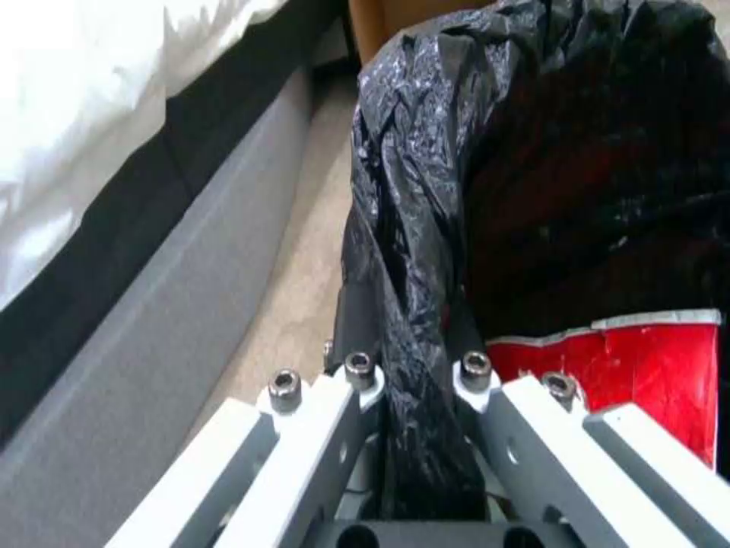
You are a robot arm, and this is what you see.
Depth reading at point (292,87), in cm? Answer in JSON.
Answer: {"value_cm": 94.3}
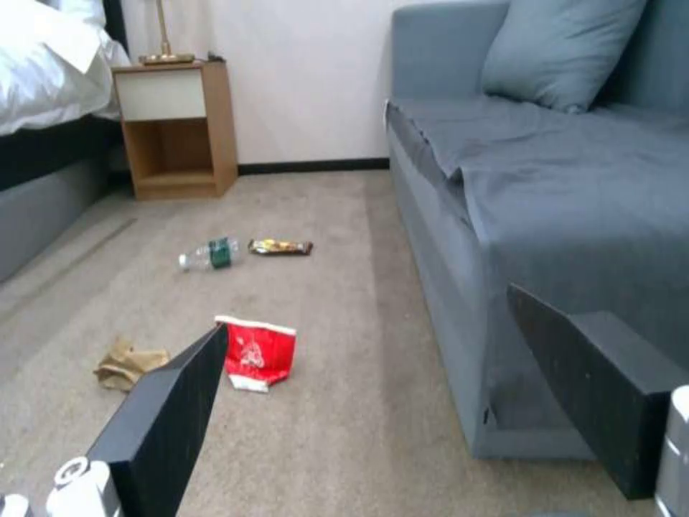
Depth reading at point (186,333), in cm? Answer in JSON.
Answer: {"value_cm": 80.5}
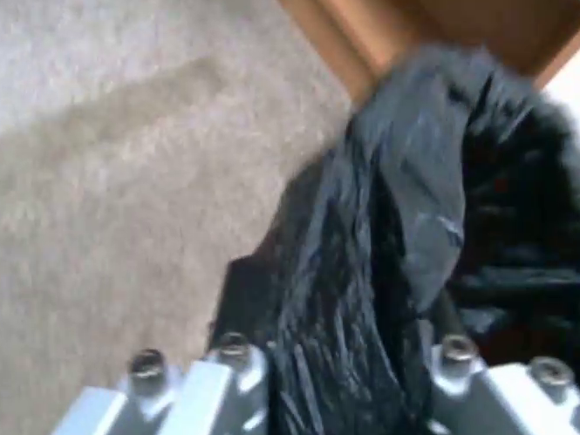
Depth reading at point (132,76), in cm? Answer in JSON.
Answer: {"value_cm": 44.8}
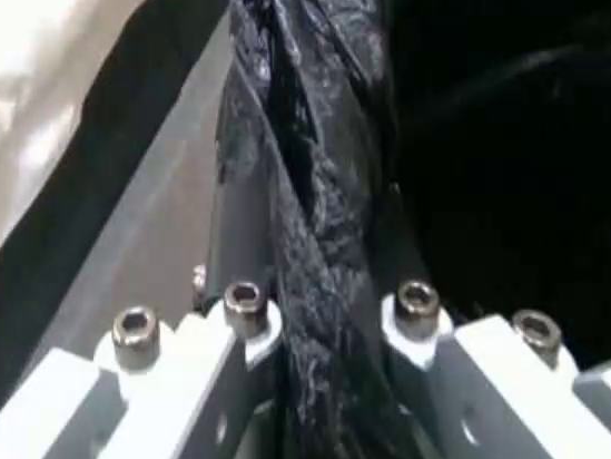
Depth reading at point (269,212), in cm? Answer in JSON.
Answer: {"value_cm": 11.3}
